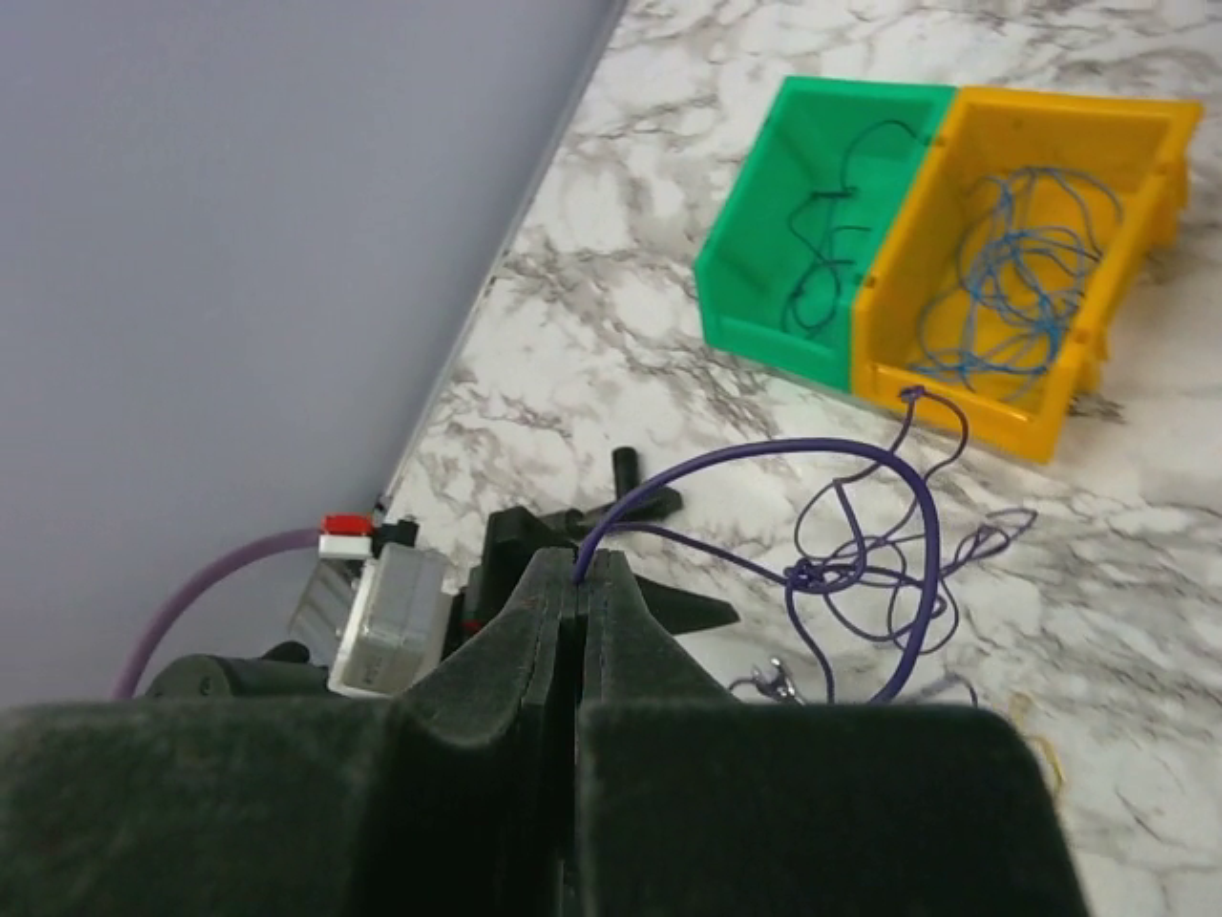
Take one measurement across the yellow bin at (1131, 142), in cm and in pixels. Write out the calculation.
Physical size ≈ 12.5 cm
Edges: (909, 190), (1121, 296)
Apparent size = √((1121 − 909)² + (296 − 190)²) = 237 px
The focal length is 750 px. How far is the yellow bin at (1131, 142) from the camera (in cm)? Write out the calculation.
Depth = focal length × physical size ÷ apparent size = 750 × 12.5 ÷ 237 = 39.6 cm
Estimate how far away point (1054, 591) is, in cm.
40.7
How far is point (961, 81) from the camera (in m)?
0.51
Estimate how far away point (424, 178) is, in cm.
72.3
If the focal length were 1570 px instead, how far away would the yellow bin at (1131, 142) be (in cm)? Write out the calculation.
Depth = focal length × physical size ÷ apparent size = 1570 × 12.5 ÷ 237 = 82.8 cm
